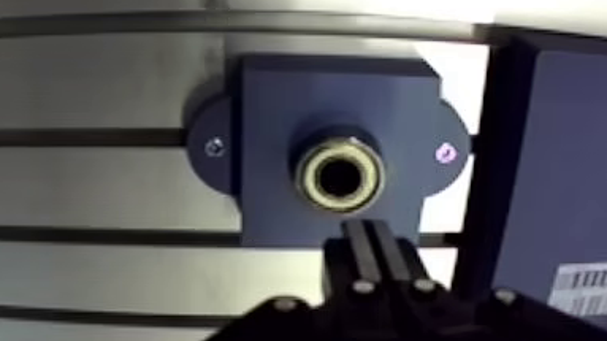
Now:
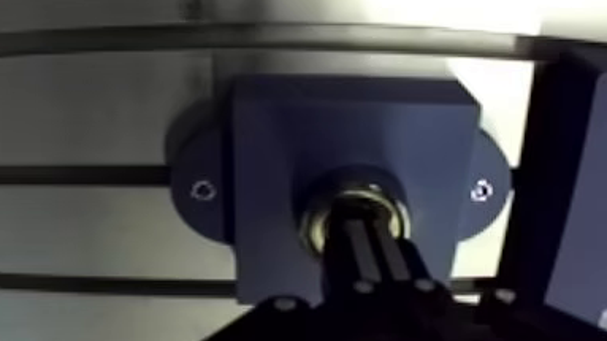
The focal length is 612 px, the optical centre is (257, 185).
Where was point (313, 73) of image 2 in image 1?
[306, 53]
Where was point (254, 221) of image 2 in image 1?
[257, 176]
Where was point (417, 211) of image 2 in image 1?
[391, 166]
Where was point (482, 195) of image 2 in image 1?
[446, 157]
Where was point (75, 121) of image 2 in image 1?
[106, 91]
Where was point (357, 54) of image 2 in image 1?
[342, 38]
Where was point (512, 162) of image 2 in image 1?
[471, 129]
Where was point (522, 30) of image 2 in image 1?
[479, 21]
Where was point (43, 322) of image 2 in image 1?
[65, 273]
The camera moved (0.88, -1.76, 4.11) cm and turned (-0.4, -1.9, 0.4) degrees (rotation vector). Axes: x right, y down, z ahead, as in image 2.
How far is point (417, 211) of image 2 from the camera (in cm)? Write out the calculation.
Match in image 1: (391, 166)
Lens distortion: small
Without the rotation = (391, 166) rotated by (0.4, 1.9, -0.4) degrees = (412, 161)
Parallax in y = 161 − 211 = -50 px
Pixels from centre = 161 − 185 = -24 px
Depth = (focal length × move down − pixels from centre × move ahead) / parallax = (612 × (-1.76) − (-24) × 4.11) / (-50) = (-1077.12 − (-98.64)) / (-50) = -978.48 / (-50) = 19.6 cm
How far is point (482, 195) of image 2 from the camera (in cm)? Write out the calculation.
Match in image 1: (446, 157)
Lens distortion: too large to triangulate
Depth ≈ 20.5 cm
